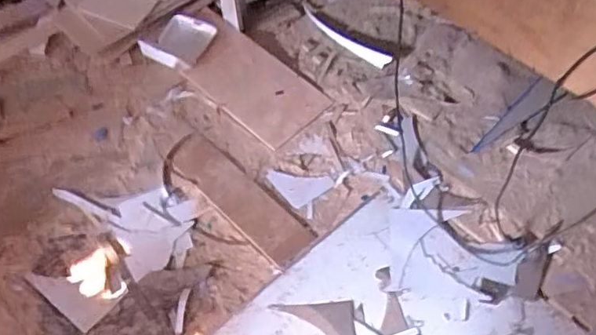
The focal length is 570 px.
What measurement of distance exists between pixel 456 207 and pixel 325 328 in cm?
48.7

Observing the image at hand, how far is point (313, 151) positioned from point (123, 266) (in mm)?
617

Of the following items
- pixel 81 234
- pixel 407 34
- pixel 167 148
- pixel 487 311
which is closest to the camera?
pixel 487 311

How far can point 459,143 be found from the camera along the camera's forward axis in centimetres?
163.3

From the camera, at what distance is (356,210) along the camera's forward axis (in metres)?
1.542

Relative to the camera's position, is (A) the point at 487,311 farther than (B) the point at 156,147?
No

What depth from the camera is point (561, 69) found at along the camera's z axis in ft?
3.323

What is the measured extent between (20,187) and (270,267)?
0.774m

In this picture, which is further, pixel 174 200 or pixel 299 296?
pixel 174 200

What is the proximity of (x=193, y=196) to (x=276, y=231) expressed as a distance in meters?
0.266

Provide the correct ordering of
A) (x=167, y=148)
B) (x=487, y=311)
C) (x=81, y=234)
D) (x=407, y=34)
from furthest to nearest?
(x=407, y=34) > (x=167, y=148) > (x=81, y=234) > (x=487, y=311)

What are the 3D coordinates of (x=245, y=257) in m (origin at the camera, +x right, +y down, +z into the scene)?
(-0.139, 0.237, 1.478)

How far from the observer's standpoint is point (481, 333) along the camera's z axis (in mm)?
1325

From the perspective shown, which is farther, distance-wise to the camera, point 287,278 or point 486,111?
point 486,111

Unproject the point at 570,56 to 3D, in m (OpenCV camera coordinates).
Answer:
(0.472, -0.191, 0.986)

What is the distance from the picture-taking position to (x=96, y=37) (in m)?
1.898

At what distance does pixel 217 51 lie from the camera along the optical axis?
6.079 feet

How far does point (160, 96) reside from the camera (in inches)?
70.06

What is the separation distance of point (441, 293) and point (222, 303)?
55.0 cm

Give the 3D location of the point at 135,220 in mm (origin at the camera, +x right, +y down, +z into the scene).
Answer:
(-448, 147, 1553)

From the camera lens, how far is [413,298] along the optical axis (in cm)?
139.4

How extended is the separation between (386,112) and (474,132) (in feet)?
0.858

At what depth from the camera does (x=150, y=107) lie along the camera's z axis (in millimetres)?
1739
